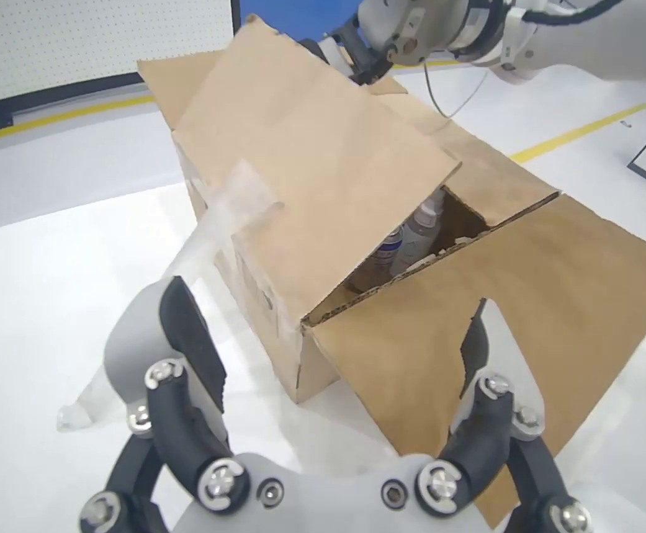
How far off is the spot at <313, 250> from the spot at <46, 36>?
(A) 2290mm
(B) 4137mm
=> (A)
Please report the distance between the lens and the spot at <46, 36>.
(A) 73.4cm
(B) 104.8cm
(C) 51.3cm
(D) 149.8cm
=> (D)
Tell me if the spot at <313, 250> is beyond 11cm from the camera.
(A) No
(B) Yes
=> (B)
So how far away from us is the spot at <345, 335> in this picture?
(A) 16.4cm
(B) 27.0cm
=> (A)
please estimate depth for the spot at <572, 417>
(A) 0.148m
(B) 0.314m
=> (A)
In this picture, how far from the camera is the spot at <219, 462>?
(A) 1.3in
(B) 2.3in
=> (B)
